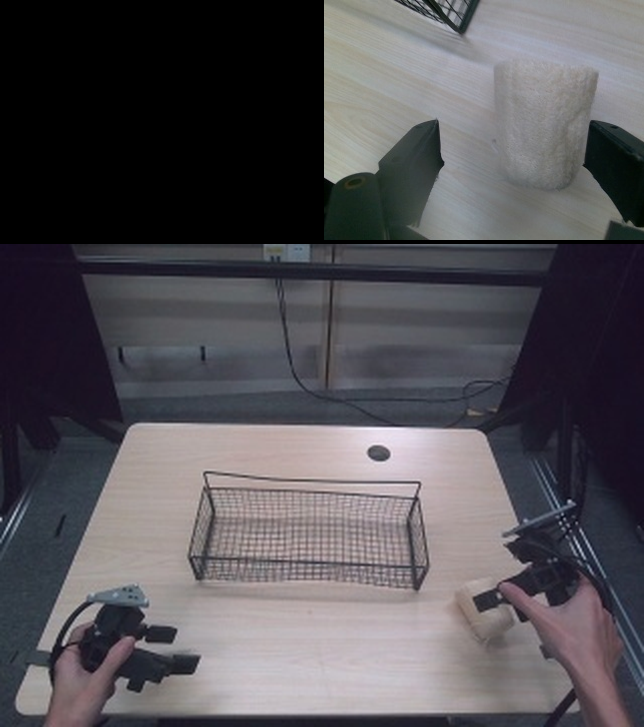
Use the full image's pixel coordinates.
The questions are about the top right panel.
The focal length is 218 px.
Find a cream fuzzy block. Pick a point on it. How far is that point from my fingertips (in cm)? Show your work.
Where the fingertips would meet: pixel (511, 132), depth ≈ 11.2 cm
Cream fuzzy block: pixel (545, 122), depth ≈ 12.3 cm
Ahead = object depth − fingertip depth = 12.3 − 11.2 = 1.1 cm
Right of the fingertips ≈ 2.0 cm
Down from the fingertips ≈ -0.5 cm
Distance = √(ahead² + right² + down²) = √(1.1² + 2.0² + (-0.5)²) = 2.3 cm
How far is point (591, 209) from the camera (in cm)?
17.9
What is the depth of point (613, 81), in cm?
17.4
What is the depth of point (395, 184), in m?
0.066
